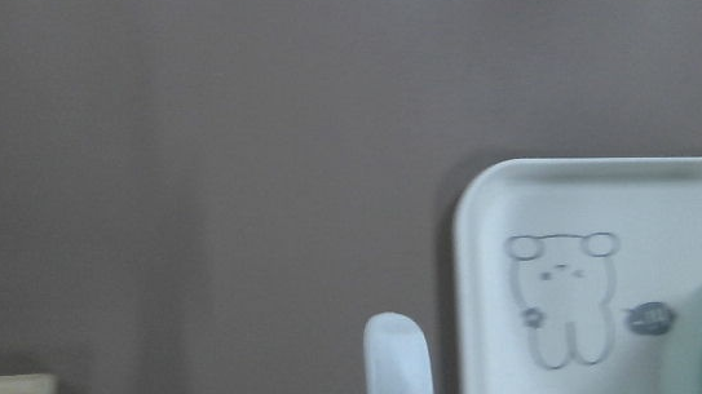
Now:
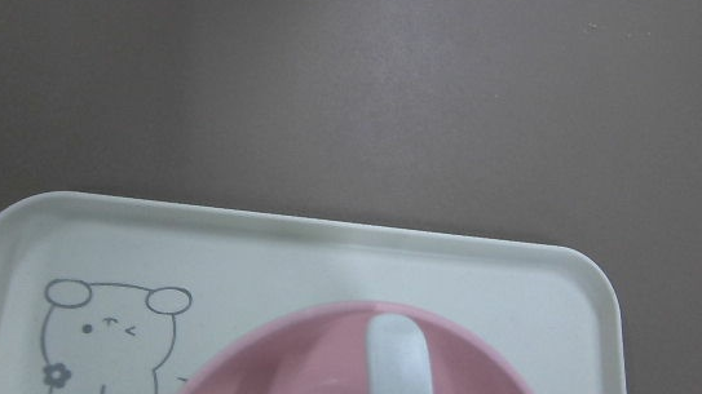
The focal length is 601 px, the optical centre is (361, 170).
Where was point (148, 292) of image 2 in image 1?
[582, 239]
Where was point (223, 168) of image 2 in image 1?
[609, 122]
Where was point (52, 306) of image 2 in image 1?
[514, 260]
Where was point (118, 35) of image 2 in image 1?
[495, 12]
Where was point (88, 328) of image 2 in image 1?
[546, 275]
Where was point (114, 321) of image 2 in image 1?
[563, 266]
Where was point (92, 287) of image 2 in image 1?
[539, 240]
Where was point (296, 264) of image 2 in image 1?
[690, 200]
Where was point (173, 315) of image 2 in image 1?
[606, 256]
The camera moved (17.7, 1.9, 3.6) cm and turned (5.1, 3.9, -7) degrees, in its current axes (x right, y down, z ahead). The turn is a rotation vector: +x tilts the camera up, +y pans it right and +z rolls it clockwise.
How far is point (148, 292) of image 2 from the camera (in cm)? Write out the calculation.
Same point in image 1: (582, 239)
Lens distortion: small
Without the rotation = (582, 239) rotated by (-5.1, -3.9, 7) degrees = (527, 316)
Parallax in x = 527 − 148 = 379 px
Pixels from centre = 527 − 361 = 166 px
Depth = (focal length × move right − pixels from centre × move ahead) ÷ parallax = (601 × 17.7 − 166 × 3.6) ÷ 379 = (10637.7 − 597.6) ÷ 379 = 10040.1 ÷ 379 = 26.5 cm
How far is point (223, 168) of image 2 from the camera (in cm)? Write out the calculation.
Same point in image 1: (609, 122)
Lens distortion: small
Without the rotation = (609, 122) rotated by (-5.1, -3.9, 7) degrees = (563, 203)
Parallax in x = 563 − 223 = 340 px
Pixels from centre = 563 − 361 = 202 px
Depth = (focal length × move right − pixels from centre × move ahead) ÷ parallax = (601 × 17.7 − 202 × 3.6) ÷ 340 = (10637.7 − 727.2) ÷ 340 = 9910.5 ÷ 340 = 29.1 cm
